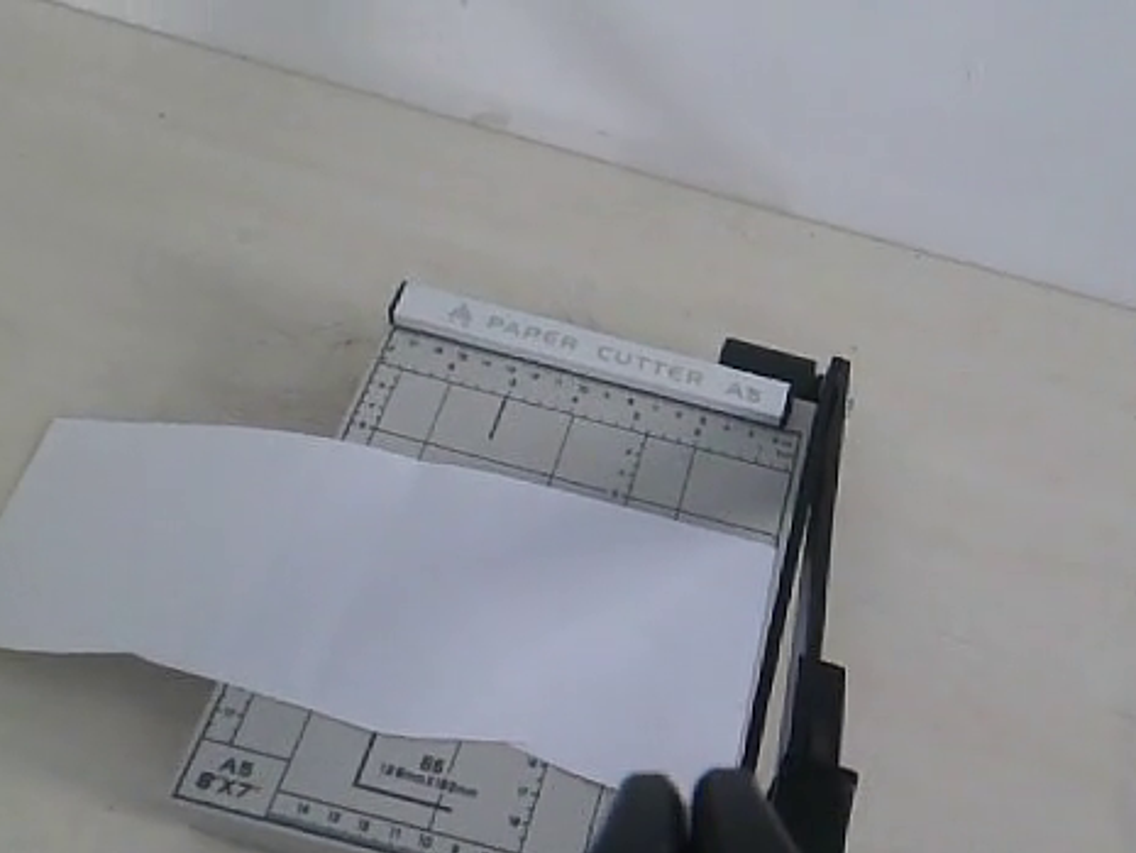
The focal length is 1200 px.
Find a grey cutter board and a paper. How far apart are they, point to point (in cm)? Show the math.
Grey cutter board: at (480, 824), depth ≈ 39.7 cm
Paper: at (387, 592), depth ≈ 43.2 cm
Offset across the image ≈ 8.4 cm
Depth offset = 43.2 − 39.7 = 3.5 cm
Straight-line distance = √(offset across the image² + depth offset²) = √(8.4² + 3.5²) = 9.1 cm
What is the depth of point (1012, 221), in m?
0.574
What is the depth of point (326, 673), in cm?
41.5
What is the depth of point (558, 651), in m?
0.430
